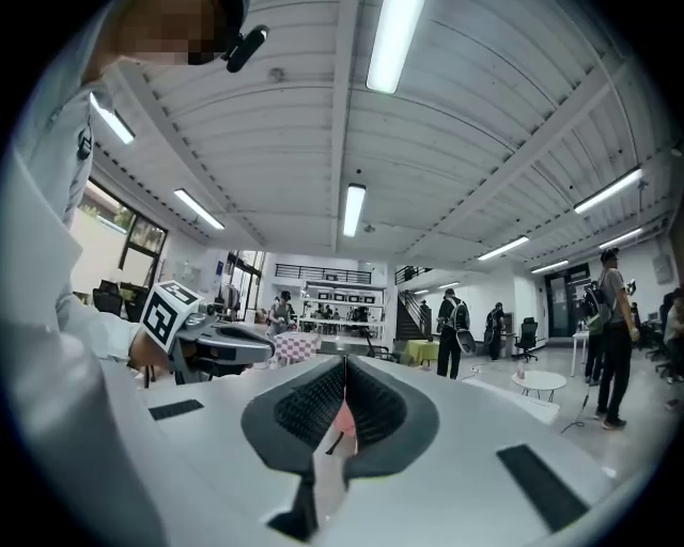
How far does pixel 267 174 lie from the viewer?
199.1 centimetres

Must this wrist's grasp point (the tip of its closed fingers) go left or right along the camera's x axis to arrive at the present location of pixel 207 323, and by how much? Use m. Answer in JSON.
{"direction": "left", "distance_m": 0.203}

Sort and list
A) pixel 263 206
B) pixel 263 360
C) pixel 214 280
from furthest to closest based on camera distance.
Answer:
1. pixel 214 280
2. pixel 263 206
3. pixel 263 360

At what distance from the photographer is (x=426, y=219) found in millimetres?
2794

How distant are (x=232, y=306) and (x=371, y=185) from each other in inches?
251.07

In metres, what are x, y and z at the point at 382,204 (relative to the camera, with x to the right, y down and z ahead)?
(0.591, -1.209, 2.562)

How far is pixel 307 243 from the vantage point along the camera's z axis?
431.6 cm

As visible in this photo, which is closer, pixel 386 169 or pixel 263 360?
pixel 263 360

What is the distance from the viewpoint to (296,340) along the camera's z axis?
2.391m

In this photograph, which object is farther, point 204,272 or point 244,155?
point 204,272

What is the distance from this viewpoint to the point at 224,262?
527.0cm

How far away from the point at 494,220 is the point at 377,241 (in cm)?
257.7

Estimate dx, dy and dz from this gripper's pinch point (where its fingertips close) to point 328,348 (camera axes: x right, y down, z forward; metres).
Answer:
(-0.421, 1.649, 3.517)

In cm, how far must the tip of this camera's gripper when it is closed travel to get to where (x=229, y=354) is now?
17.1

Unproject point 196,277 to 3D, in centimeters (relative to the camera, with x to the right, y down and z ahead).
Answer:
(-431.5, 1.9, 366.8)

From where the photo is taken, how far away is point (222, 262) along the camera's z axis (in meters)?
5.135

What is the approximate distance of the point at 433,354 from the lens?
3.031 m

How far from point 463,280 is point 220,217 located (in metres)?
7.796

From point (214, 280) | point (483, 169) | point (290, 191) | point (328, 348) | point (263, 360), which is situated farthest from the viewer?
point (214, 280)

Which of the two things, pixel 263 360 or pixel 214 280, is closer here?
pixel 263 360

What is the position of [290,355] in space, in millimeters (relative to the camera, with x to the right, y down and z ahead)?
(-893, 1242, 2340)

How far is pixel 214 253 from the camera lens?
4.604m

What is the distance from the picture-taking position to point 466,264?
14.334 ft

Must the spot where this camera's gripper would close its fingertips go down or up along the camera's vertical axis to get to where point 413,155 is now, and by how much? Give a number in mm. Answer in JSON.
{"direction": "up", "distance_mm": 1481}

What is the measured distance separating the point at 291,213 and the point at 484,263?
18.680 ft

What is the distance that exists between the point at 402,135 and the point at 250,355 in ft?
6.916

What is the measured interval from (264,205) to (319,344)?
9.691 ft
